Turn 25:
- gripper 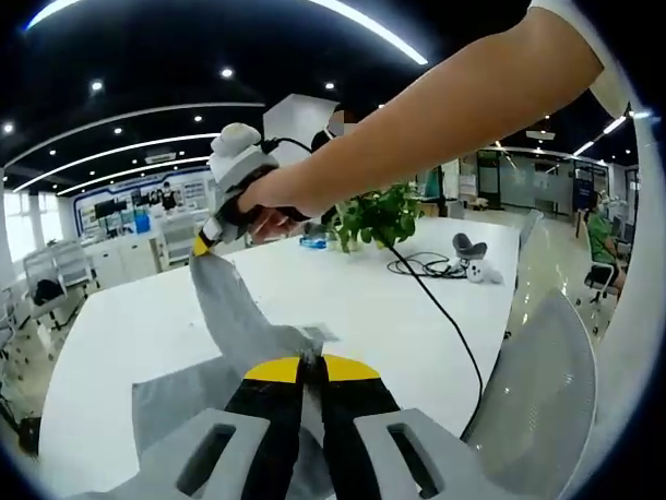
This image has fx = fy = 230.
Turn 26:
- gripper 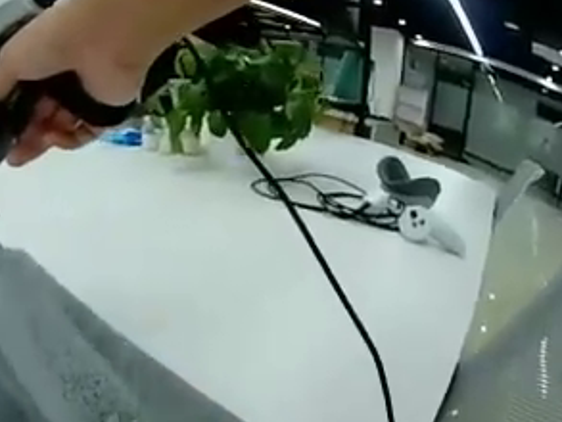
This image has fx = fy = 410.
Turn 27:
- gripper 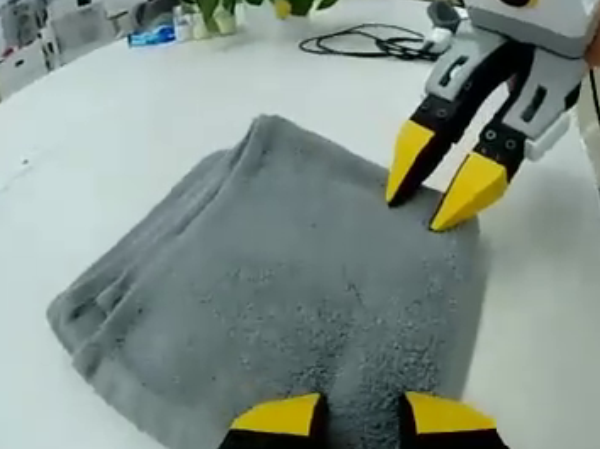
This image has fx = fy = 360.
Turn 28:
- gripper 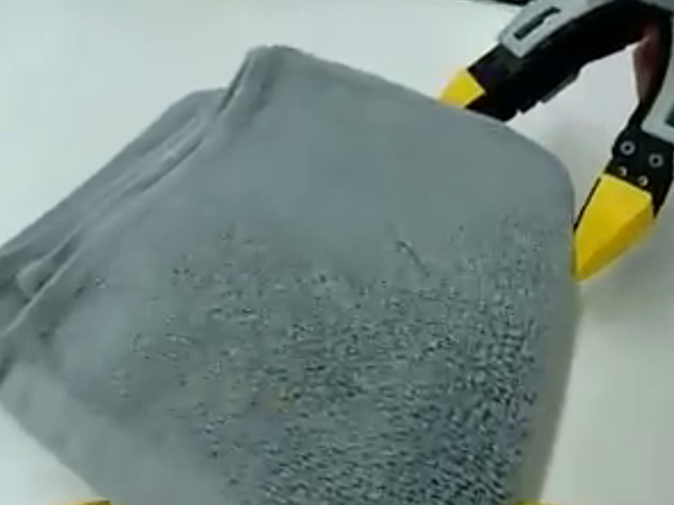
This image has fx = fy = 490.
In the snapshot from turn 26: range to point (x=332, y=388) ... 0.32 m
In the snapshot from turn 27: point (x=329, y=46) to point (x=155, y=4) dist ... 0.50 m
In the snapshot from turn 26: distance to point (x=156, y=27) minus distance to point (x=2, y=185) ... -0.42 m
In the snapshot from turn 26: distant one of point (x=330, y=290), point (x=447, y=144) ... point (x=447, y=144)
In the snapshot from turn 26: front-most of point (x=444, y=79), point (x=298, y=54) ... point (x=298, y=54)
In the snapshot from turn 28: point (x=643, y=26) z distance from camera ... 0.19 m
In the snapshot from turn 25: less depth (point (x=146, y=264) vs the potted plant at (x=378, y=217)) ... the potted plant at (x=378, y=217)
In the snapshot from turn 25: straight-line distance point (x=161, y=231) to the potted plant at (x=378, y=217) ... 2.63 m
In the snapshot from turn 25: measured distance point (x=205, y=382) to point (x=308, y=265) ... 0.63 m
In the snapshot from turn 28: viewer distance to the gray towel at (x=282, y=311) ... 0.14 m
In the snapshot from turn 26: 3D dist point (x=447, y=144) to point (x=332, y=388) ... 6.90 m
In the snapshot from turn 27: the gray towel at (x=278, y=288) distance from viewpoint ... 0.15 m
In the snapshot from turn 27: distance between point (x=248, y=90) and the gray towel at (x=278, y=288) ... 0.35 m
